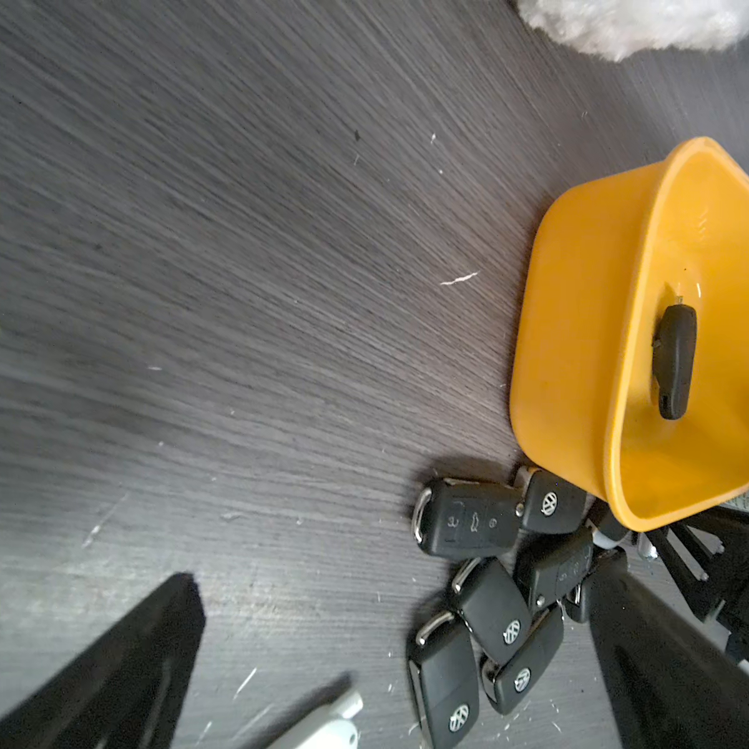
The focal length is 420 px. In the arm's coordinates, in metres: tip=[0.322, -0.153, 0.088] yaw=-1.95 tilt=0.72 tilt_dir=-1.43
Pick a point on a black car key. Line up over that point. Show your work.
Black car key: pixel (440, 661)
Where the gripper would land: (268, 487)
Offset right in the image ≈ 0.076 m
Offset up in the image ≈ -0.098 m
Image right, in the arm's axes = (cos(yaw), sin(yaw)) = (cos(-1.95), sin(-1.95)) = (-0.370, -0.929)
Image up, in the arm's axes = (-sin(yaw), cos(yaw)) = (0.929, -0.370)
Move = offset right × image right + offset up × image up = 0.076 × (-0.370, -0.929) + (-0.098) × (0.929, -0.370) = (-0.119, -0.034) m
Goal = tip + move = (0.322, -0.153) + (-0.119, -0.034) = (0.203, -0.187) m
Distance to move = √((-0.119)² + (-0.034)²) = 0.124 m
Lined up before moving (within 0.02 m)? 0.124 ≥ 0.02, so no
